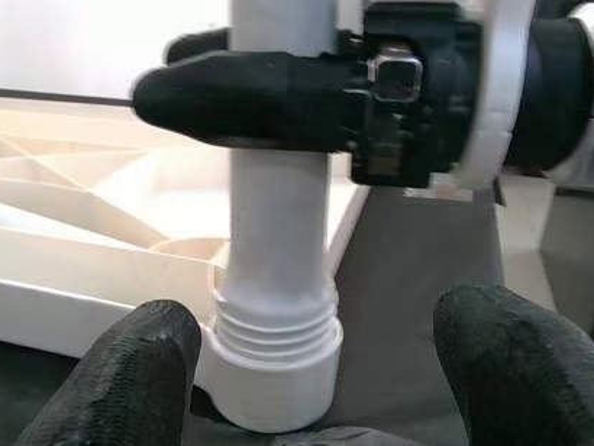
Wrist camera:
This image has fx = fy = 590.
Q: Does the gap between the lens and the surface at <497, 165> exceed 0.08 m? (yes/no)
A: yes
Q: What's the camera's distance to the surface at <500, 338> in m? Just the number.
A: 0.079
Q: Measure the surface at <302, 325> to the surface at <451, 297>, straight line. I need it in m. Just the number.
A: 0.148
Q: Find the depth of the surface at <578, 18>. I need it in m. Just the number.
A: 0.193
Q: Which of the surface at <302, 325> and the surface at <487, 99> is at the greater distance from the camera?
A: surface at <302, 325>
